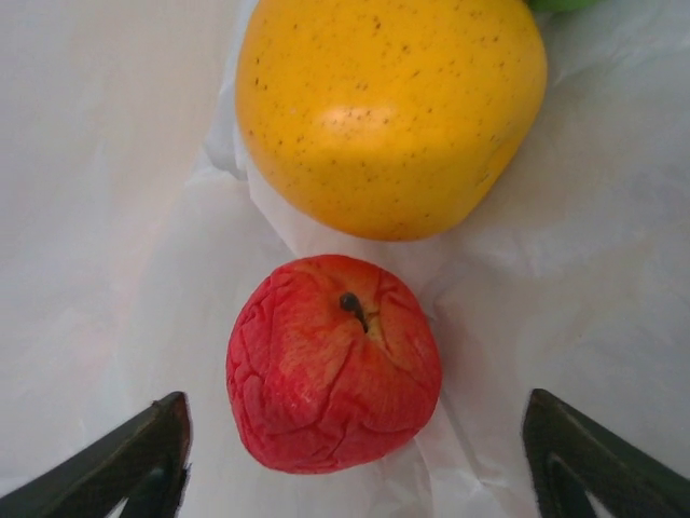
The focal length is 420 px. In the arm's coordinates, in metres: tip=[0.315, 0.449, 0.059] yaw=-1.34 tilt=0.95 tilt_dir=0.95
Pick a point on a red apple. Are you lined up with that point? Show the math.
Red apple: at (331, 362)
Where the gripper would land if lowered straight down: (376, 410)
Gap right in the image ≈ -0.006 m
Gap up in the image ≈ 0.012 m
Image right, in the arm's axes = (cos(yaw), sin(yaw)) = (cos(-1.34), sin(-1.34)) = (0.229, -0.973)
Image up, in the arm's axes = (-sin(yaw), cos(yaw)) = (0.973, 0.229)
Move = gap right * image right + gap up * image up = -0.006 * (0.229, -0.973) + 0.012 * (0.973, 0.229) = (0.010, 0.009) m
New position = tip + move = (0.315, 0.449) + (0.010, 0.009) = (0.325, 0.458) m
Distance to move = sqrt(0.010^2 + 0.009^2) = 0.013 m
Lined up (within 0.02 m)? 0.013 < 0.02, so yes
